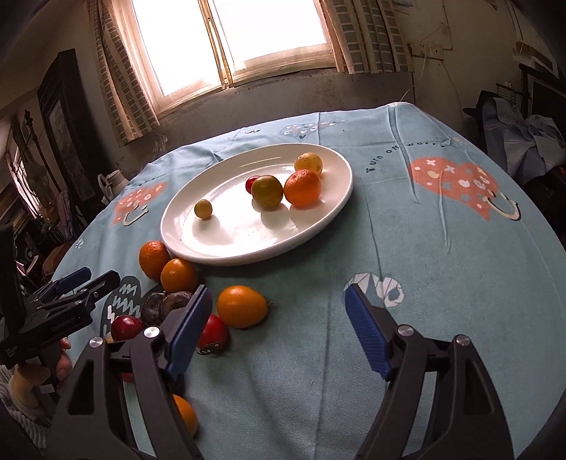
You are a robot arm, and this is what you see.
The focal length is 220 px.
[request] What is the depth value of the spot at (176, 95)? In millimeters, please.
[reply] 963 mm from the camera.
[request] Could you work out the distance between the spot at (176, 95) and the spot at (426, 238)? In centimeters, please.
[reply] Around 133.4 cm, point to point.
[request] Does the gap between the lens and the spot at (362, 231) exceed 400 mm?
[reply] no
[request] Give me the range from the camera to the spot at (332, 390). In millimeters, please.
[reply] It's roughly 109 mm from the lens.
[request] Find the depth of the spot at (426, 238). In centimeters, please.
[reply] It's roughly 16.0 cm from the lens.
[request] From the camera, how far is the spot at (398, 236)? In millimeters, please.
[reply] Roughly 176 mm.
